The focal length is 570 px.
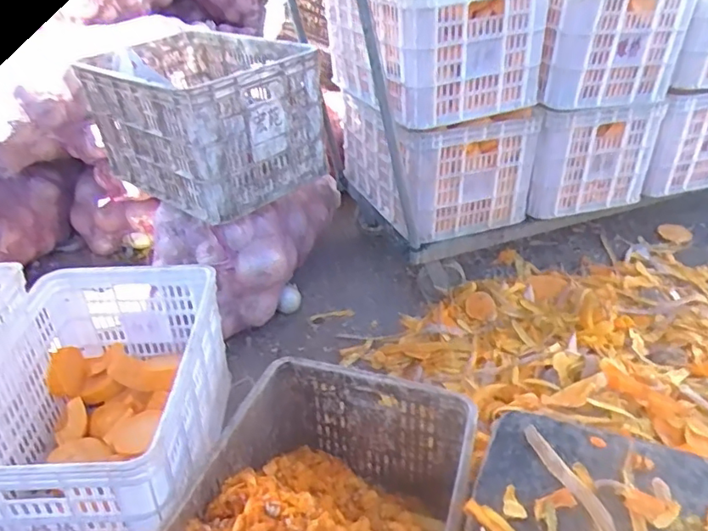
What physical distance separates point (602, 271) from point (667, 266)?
0.598ft

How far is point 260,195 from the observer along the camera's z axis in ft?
3.99

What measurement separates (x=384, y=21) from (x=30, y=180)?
109.2 centimetres

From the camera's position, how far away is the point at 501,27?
1162mm

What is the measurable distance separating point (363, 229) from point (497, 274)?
0.43 m

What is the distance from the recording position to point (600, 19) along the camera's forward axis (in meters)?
1.21

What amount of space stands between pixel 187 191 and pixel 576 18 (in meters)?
0.90

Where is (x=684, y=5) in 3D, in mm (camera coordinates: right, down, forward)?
(733, -576, 1262)

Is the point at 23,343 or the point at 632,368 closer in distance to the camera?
the point at 23,343

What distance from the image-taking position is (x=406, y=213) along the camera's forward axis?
1418 mm

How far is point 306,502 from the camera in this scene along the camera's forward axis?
77.2cm

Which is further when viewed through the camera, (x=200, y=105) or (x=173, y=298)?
(x=173, y=298)

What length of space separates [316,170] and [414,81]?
11.98 inches

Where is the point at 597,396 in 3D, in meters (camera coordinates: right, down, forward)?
(0.442, 0.238, 1.035)

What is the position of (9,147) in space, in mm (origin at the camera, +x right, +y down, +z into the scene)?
(-891, -306, 1473)

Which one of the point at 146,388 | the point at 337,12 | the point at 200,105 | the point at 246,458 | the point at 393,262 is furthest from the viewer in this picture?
the point at 393,262

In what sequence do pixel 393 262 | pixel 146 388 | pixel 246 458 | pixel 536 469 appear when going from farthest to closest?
pixel 393 262
pixel 146 388
pixel 246 458
pixel 536 469

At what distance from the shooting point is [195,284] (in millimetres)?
1197

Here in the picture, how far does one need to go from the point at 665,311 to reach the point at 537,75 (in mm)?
660

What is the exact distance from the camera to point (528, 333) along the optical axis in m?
1.36

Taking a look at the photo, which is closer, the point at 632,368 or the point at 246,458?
the point at 246,458

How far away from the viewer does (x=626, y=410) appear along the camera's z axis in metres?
1.03

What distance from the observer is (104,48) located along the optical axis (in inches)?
59.69
